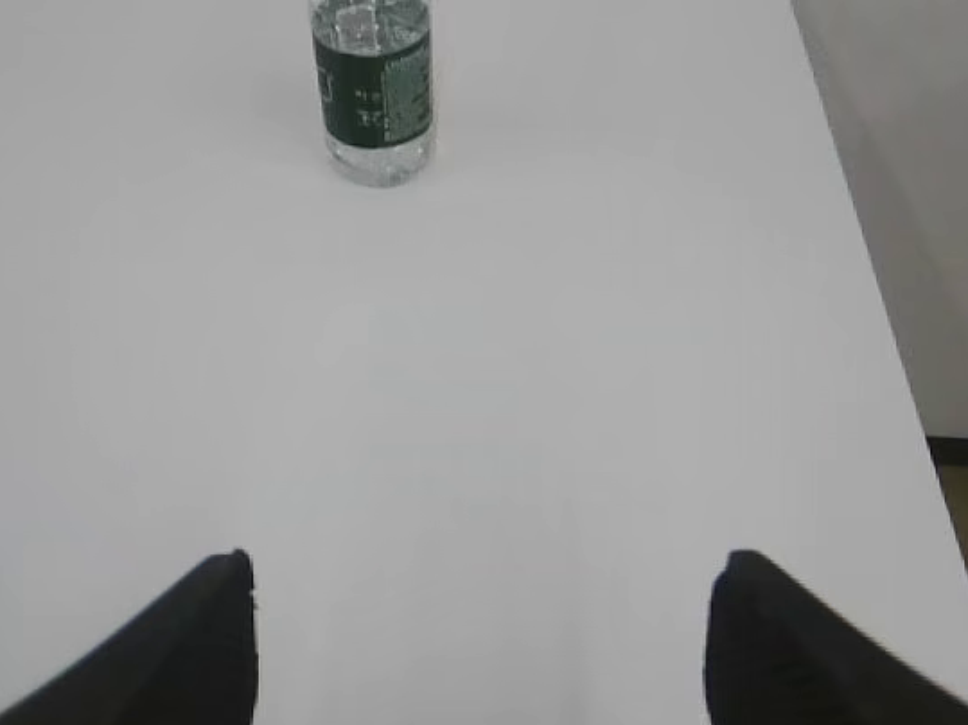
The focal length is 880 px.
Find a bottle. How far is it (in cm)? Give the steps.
Location: (372, 92)
Opposite edges: (318, 95), (431, 90)
Size in pixels = √((431 - 318)² + (95 - 90)²) = 113 px
Real size ≈ 6.0 cm
Distance = focal length × real size / size in pixels = 880 × 6.0 / 113 = 46.7 cm
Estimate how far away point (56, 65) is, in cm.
54.4
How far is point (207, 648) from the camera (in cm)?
10.6
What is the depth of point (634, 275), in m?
0.473
